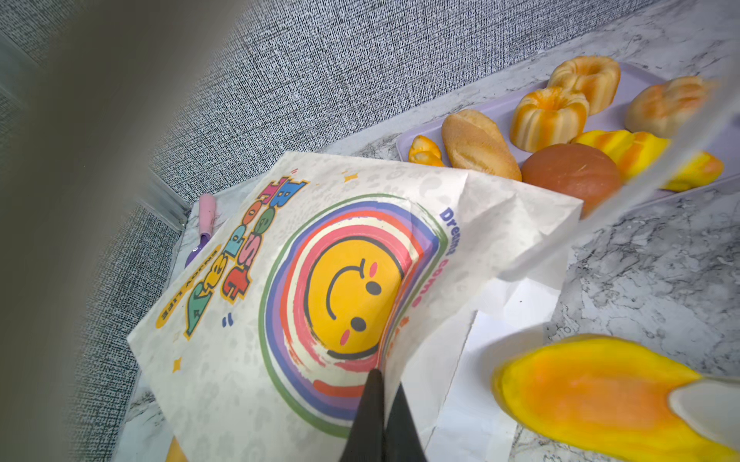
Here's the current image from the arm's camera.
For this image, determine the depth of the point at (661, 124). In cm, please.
30.3cm

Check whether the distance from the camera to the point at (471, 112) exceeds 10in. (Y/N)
Y

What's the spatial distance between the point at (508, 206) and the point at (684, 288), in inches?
9.3in

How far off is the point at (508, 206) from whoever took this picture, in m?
0.121m

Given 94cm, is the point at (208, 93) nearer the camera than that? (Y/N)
Y

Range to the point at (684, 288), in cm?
22.5cm

